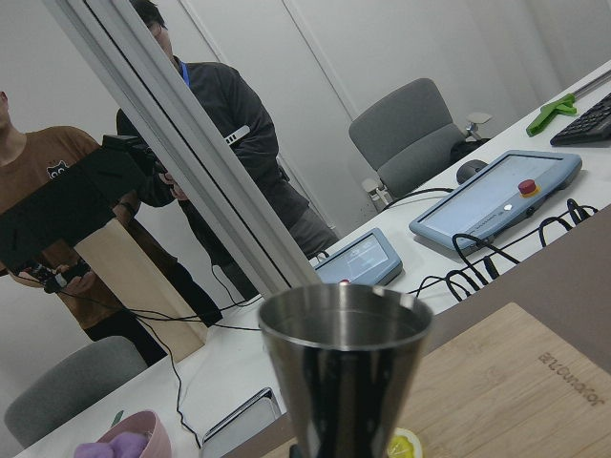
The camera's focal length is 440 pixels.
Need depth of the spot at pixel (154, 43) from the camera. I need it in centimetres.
40.3
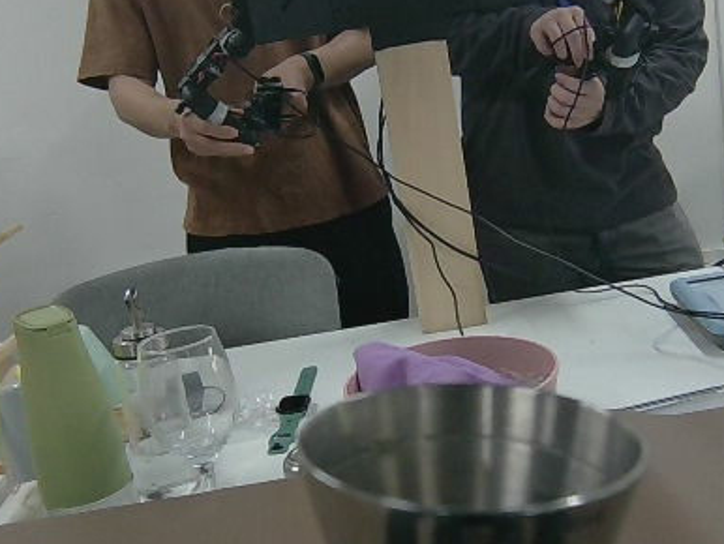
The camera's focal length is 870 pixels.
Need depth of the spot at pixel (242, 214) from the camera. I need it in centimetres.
159.4
